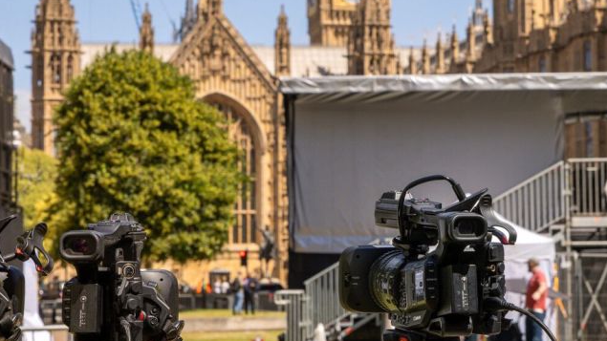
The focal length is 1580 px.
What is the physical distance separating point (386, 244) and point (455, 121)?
2030cm

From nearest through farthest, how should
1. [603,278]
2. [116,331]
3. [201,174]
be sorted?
1. [116,331]
2. [603,278]
3. [201,174]

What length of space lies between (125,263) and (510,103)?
20.3 metres

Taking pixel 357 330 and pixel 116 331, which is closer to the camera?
pixel 116 331

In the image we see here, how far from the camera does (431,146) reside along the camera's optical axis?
26335 mm

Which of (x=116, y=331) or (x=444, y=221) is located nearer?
(x=444, y=221)

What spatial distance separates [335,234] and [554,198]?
378 centimetres

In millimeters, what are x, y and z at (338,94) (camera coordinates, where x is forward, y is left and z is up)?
(25670, -576, 1245)

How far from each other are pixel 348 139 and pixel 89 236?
20.1 m

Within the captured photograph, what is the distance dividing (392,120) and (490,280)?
68.0ft

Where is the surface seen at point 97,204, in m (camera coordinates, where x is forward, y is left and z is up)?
(57.05, 7.33, -1.22)

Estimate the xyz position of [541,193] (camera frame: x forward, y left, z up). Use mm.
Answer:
(25902, -3934, -383)

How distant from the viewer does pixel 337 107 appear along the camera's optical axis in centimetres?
2643

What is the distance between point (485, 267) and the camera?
567cm

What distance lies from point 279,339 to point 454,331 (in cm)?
2309

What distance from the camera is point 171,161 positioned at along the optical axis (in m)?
57.5

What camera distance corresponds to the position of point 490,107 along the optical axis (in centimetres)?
2656

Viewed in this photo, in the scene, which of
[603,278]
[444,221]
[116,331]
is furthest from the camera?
[603,278]

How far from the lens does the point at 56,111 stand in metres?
59.5

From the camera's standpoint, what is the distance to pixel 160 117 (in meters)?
58.8

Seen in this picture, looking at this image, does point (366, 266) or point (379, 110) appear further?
point (379, 110)

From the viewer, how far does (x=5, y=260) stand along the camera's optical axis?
7.59m

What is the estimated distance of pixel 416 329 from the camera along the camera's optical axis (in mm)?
5817
